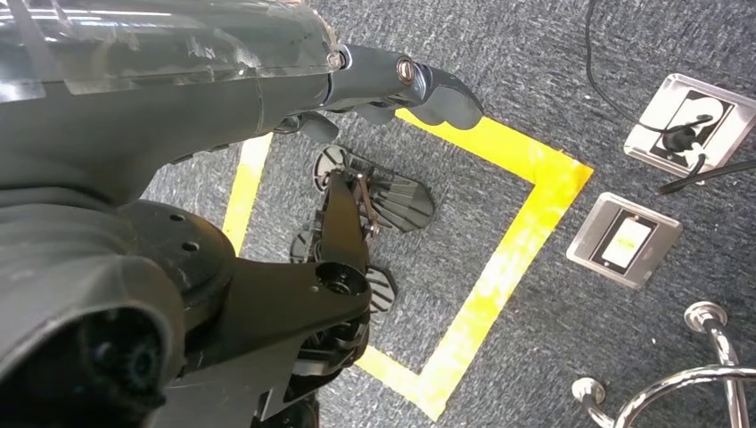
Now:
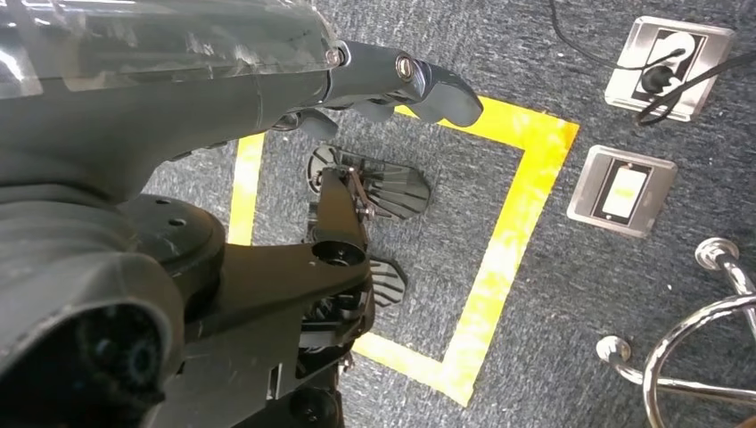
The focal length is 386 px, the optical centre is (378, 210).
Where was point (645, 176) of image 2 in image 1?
[650, 231]
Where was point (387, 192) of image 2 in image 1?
[391, 202]
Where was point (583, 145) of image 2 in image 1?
[594, 190]
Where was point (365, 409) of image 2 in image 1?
[336, 407]
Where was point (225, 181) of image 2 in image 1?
[230, 162]
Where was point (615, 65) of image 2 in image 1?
[639, 117]
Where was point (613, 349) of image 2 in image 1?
[588, 391]
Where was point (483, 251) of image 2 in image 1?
[477, 275]
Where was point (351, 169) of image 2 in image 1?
[360, 176]
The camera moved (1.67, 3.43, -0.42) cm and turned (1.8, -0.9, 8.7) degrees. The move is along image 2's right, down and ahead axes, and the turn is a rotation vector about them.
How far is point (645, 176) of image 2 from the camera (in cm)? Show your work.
Match in image 1: (650, 231)
Lens distortion: small
Corrected for the turn = (650, 231) rotated by (-1.8, 0.9, -8.7) degrees = (660, 201)
Shift in y = 201 - 176 = 25 px
Pixels from centre = 201 - 210 = -9 px
Depth = (focal length × move down - pixels from centre × move ahead) / shift = (386 × 3.43 - (-9) × (-0.42)) / 25 = (1323.98 - 3.78) / 25 = 1320.2 / 25 = 52.8 cm
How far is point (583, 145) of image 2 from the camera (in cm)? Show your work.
Match in image 1: (594, 190)
Lens distortion: small
Corrected for the turn = (594, 190) rotated by (-1.8, 0.9, -8.7) degrees = (597, 169)
Shift in y = 169 - 145 = 24 px
Pixels from centre = 169 - 210 = -41 px
Depth = (focal length × move down - pixels from centre × move ahead) / shift = (386 × 3.43 - (-41) × (-0.42)) / 24 = (1323.98 - 17.22) / 24 = 1306.76 / 24 = 54.4 cm
